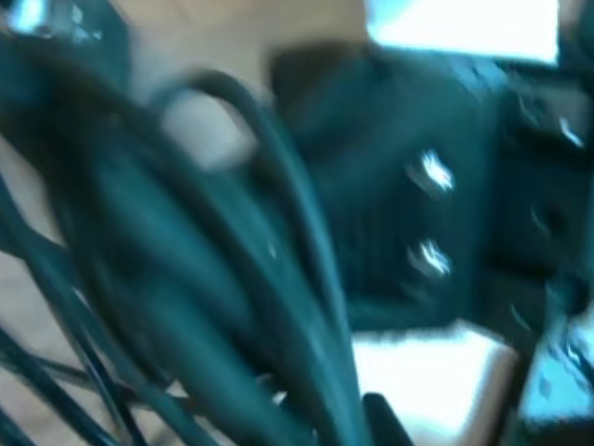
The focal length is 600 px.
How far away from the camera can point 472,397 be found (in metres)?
0.42

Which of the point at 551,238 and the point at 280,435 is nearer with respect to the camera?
the point at 280,435

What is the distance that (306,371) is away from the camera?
8.1 cm

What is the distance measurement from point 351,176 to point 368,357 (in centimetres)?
28.1

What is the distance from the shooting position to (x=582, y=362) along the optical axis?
0.45m

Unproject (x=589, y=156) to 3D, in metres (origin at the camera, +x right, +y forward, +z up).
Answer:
(0.068, 0.132, 0.015)

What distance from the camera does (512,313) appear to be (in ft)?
0.46

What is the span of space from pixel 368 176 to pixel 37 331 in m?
0.22

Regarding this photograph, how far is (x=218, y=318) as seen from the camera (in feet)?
0.29

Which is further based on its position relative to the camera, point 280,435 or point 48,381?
point 48,381

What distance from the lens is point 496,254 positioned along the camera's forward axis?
140 millimetres

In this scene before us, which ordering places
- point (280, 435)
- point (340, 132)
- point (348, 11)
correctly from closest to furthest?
point (280, 435) → point (340, 132) → point (348, 11)

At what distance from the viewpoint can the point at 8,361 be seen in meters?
0.27

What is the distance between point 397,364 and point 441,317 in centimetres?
26.9

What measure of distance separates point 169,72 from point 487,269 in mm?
287

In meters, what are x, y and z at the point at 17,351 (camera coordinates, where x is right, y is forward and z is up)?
(-0.124, 0.274, -0.057)

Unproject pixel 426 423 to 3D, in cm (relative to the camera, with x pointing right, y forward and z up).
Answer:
(8.7, 39.2, -13.3)

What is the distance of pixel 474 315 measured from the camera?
0.469ft

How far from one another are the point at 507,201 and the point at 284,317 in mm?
78

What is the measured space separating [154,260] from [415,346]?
34.7cm

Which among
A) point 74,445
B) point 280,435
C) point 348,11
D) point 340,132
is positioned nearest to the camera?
point 280,435

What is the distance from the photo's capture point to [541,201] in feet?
0.45
